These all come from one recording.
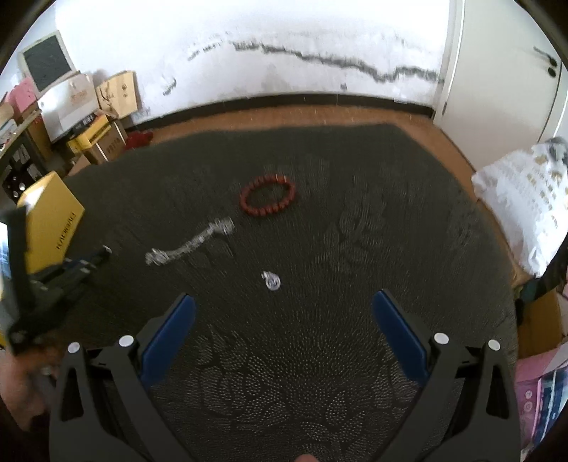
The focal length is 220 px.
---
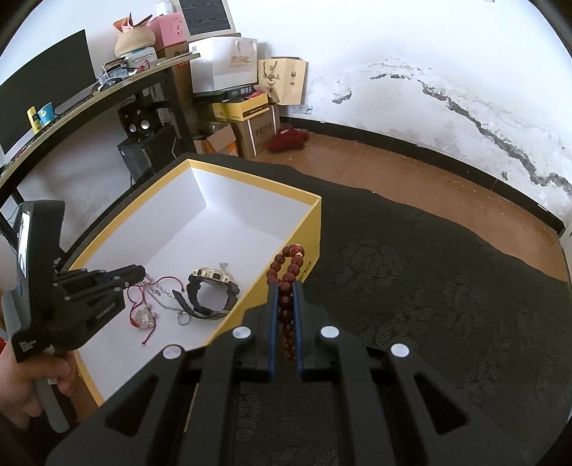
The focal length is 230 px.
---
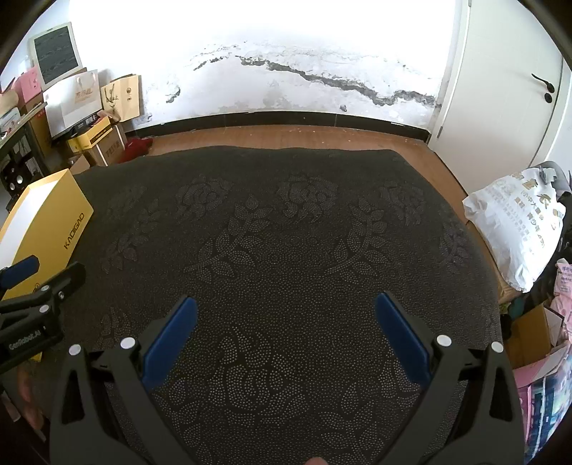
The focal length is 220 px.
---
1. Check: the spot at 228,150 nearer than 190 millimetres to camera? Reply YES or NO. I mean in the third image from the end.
NO
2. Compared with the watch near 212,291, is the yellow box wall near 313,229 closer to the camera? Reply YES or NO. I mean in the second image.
YES
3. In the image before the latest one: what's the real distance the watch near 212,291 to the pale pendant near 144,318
It's about 114 millimetres.
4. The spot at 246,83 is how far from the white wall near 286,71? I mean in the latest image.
About 271 millimetres apart.
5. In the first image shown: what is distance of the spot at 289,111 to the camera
1294 millimetres from the camera.
